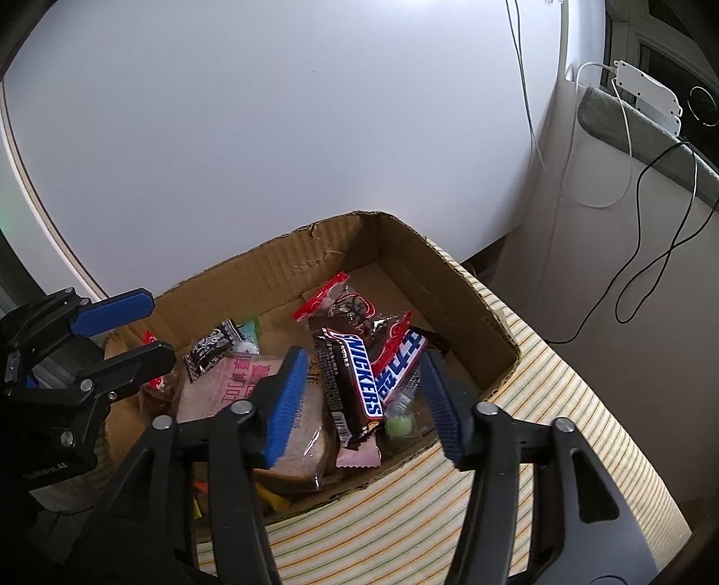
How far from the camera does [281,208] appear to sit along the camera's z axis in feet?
0.67

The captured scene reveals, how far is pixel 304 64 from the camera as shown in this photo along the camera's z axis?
0.14m

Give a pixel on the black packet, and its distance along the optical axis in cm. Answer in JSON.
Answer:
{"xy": [208, 349], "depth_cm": 16.0}

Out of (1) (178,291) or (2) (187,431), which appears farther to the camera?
(1) (178,291)

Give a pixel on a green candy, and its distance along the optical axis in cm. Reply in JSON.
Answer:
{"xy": [400, 425], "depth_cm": 14.2}

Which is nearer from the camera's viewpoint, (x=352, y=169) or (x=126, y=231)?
(x=126, y=231)

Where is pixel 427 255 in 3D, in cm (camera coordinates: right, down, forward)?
(4.7, -2.1, 19.2)

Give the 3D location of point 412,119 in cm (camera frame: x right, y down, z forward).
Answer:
(4.6, -14.7, 21.3)

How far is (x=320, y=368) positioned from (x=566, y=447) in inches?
4.90

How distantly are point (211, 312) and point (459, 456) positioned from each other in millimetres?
208

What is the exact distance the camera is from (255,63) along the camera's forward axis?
121 millimetres

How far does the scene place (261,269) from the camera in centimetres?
21.0

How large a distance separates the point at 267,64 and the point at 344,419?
21.5 centimetres

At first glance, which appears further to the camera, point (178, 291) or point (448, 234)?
point (448, 234)

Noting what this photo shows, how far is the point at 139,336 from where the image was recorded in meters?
0.18

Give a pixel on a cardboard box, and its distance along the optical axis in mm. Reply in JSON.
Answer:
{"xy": [459, 293], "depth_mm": 174}

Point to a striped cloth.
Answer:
(597, 401)

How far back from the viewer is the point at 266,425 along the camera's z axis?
0.232 feet

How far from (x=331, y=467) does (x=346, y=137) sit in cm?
22.3

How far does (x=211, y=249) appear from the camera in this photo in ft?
0.62

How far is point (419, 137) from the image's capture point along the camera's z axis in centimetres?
23.0
